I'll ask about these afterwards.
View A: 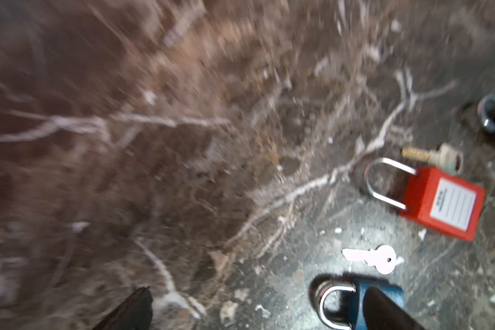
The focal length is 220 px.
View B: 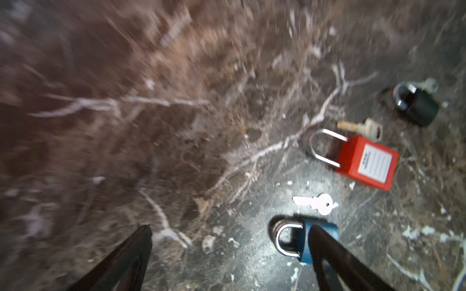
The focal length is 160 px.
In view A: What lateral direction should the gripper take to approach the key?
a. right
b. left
a.
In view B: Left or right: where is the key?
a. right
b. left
a.
